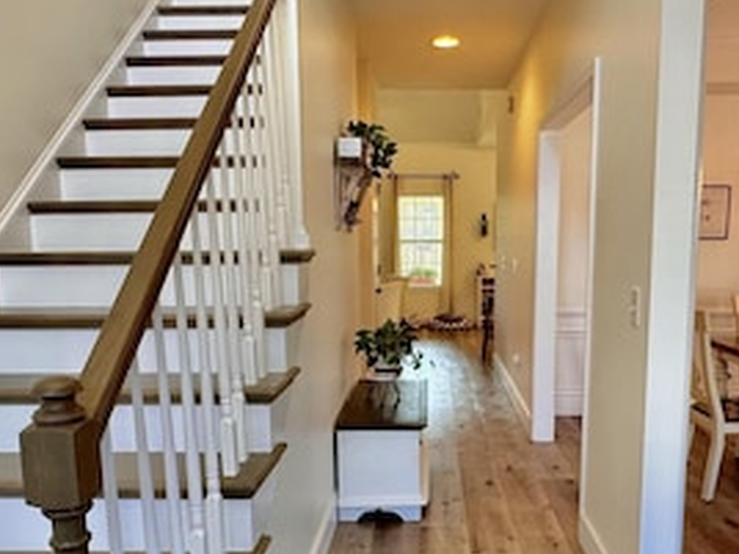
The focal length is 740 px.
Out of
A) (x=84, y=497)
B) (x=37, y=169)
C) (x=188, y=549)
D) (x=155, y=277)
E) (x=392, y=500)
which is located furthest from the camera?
(x=392, y=500)

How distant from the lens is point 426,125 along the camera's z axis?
11.6m

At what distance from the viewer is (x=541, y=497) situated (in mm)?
3689

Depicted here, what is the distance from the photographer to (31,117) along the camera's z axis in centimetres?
280

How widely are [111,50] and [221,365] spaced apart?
2.07 metres

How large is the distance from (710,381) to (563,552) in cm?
134

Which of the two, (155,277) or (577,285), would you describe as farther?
(577,285)

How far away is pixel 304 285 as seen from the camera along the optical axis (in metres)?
2.77

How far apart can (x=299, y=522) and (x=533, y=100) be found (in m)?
3.41

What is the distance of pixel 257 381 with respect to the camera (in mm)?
2138

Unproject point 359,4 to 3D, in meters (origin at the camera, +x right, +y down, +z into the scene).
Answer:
(-0.03, -1.57, 4.51)

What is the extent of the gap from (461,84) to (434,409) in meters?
2.93

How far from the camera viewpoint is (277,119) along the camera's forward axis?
2.67 m

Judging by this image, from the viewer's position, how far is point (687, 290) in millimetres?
2234

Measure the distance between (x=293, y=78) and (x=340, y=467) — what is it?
5.62 feet

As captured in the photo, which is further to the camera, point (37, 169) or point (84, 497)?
point (37, 169)

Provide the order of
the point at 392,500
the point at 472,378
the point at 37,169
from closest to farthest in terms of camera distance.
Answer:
the point at 37,169 → the point at 392,500 → the point at 472,378

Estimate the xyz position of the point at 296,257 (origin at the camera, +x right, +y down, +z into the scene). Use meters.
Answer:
(-0.24, -0.05, 2.64)

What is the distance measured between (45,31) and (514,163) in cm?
383

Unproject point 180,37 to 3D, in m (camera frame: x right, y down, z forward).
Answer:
(-0.86, -1.10, 3.67)

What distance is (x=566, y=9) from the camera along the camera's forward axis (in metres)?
3.83

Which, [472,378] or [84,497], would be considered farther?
[472,378]

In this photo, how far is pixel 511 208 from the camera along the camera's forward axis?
19.7 feet
